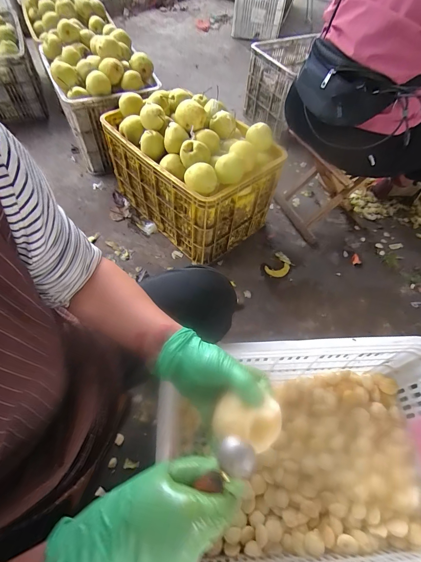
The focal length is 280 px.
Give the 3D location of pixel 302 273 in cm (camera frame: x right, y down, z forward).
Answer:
(32.6, -2.7, 101.1)

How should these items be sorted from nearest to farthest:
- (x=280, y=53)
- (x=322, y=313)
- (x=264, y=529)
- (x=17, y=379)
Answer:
(x=17, y=379) < (x=264, y=529) < (x=322, y=313) < (x=280, y=53)

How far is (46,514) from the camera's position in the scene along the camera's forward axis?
0.36m

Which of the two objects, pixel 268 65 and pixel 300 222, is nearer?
pixel 300 222

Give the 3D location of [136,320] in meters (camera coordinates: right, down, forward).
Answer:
(-0.094, 0.050, 0.363)

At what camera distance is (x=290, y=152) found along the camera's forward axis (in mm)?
1398

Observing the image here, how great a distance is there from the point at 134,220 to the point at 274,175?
53.6 centimetres

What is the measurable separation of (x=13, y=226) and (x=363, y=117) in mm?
820

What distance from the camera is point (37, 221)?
0.25 metres

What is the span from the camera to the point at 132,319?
364 mm

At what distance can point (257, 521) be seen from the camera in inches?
23.18

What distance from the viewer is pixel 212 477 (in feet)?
0.87

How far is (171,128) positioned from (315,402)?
81.5 cm

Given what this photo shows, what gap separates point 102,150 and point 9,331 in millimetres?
1152

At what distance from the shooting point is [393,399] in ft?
2.06

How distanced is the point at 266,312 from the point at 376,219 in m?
0.67

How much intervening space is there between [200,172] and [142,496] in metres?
0.69

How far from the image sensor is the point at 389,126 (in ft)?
2.41

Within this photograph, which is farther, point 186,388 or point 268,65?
point 268,65

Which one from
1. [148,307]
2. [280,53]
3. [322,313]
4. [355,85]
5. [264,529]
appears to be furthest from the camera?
[280,53]

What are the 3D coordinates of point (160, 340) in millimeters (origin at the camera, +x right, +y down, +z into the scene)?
(-61, 73, 350)

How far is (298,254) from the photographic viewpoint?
41.69 inches

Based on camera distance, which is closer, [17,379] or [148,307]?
[17,379]
